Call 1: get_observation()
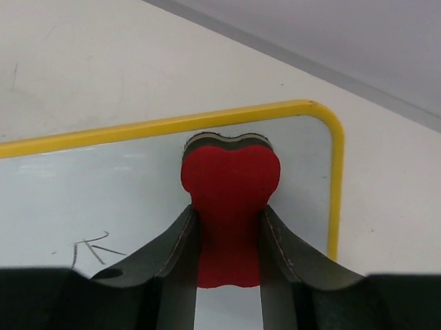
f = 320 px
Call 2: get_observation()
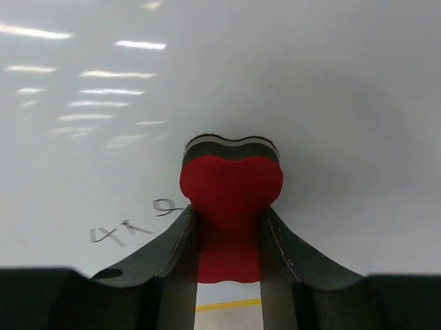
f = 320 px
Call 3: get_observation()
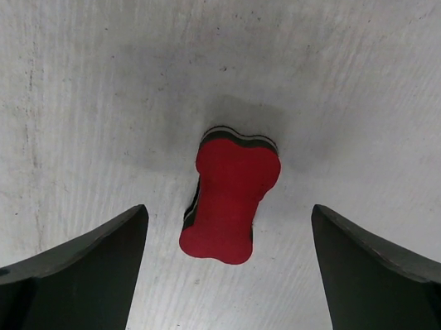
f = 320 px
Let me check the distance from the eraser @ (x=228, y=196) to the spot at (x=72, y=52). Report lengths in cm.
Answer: 9.7 centimeters
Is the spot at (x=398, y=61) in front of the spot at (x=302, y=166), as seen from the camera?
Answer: Yes
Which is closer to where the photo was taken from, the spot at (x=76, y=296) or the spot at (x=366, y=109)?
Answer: The spot at (x=76, y=296)
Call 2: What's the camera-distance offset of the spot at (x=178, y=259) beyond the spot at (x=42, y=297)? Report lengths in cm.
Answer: 5.2 centimeters
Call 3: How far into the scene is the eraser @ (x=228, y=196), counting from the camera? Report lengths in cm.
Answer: 15.5 centimeters
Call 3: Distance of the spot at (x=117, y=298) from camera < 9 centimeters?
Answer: No
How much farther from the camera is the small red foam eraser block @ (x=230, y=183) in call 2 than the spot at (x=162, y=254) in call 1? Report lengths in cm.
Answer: 3.8 centimeters
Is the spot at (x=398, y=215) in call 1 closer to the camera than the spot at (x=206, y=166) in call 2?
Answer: No
